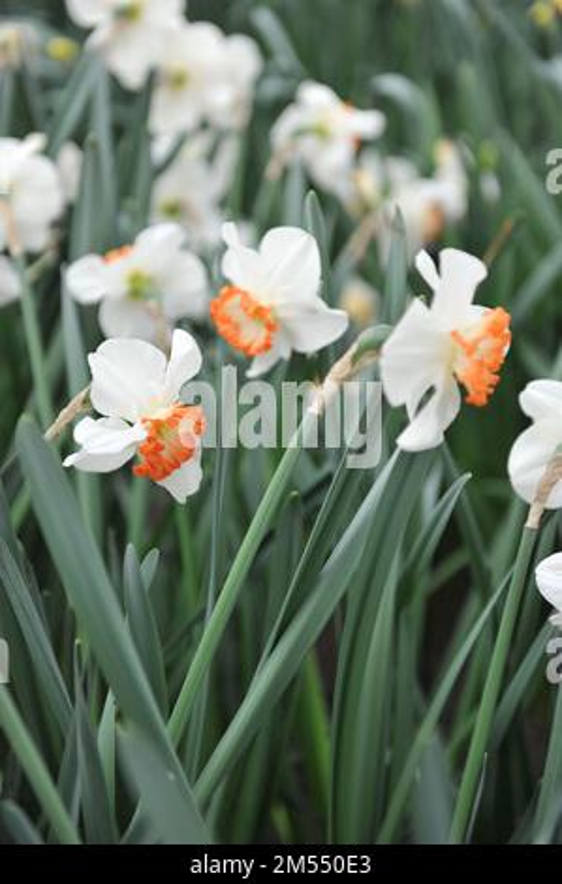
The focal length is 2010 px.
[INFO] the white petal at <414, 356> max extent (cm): 4.5
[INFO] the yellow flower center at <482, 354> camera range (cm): 88.0
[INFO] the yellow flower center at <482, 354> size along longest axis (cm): 4.3
